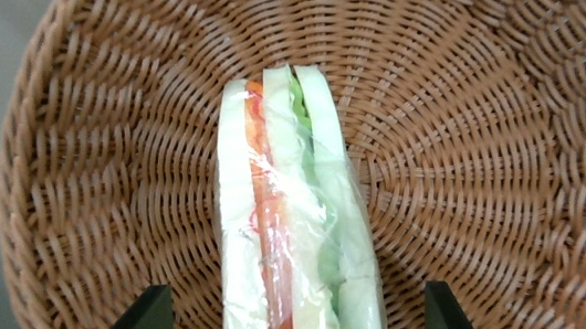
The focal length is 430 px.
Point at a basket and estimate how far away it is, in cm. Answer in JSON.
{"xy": [502, 61], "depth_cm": 21.5}
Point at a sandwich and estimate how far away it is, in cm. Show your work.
Pixel: (299, 242)
Endpoints: (220, 232), (367, 226)
Apparent span = √((367 - 220)² + (232 - 226)²) = 147 px
True span ≈ 5.0 cm
Depth = focal length × true span / apparent span = 430 × 5.0 / 147 = 14.6 cm
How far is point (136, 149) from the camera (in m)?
0.228
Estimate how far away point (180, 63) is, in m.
0.226
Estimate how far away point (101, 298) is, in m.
0.204
